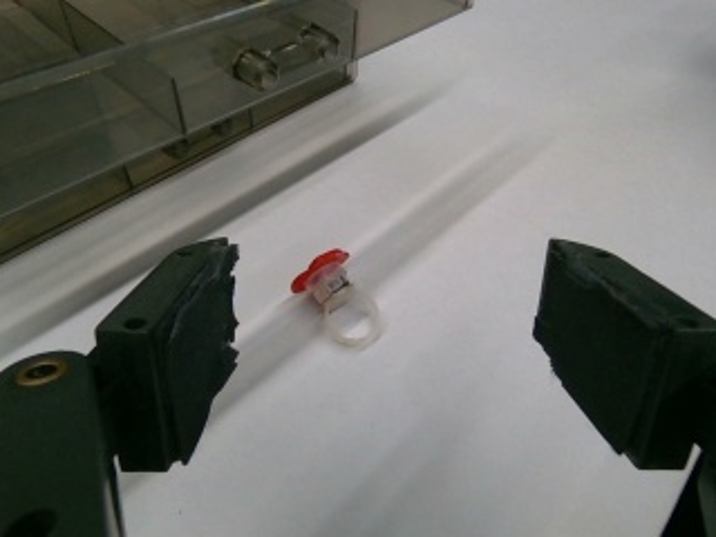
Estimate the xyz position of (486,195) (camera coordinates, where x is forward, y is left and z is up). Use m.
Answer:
(0.234, -0.062, 0.035)

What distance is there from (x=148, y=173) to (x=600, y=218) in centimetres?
21.2

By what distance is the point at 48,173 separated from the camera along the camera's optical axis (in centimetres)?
11.7

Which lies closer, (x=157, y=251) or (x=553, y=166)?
(x=157, y=251)

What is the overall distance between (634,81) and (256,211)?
26.3 cm

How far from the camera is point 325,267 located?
17.6 centimetres

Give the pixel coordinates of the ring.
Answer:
(334, 300)

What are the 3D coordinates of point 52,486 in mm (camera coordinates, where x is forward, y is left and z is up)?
(50, 32, -23)

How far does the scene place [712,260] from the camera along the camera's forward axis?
0.694 ft

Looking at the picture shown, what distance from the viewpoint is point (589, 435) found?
6.19 inches

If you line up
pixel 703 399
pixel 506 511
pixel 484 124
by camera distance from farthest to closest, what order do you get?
pixel 484 124 → pixel 506 511 → pixel 703 399

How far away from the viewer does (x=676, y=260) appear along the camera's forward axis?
8.29 inches

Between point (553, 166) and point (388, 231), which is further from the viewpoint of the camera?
point (553, 166)

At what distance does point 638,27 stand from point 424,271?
31.5 centimetres

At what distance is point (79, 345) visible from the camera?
171mm

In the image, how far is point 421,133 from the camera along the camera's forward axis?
0.875 ft

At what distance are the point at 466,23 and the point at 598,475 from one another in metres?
0.328

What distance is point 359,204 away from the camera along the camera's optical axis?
226 mm
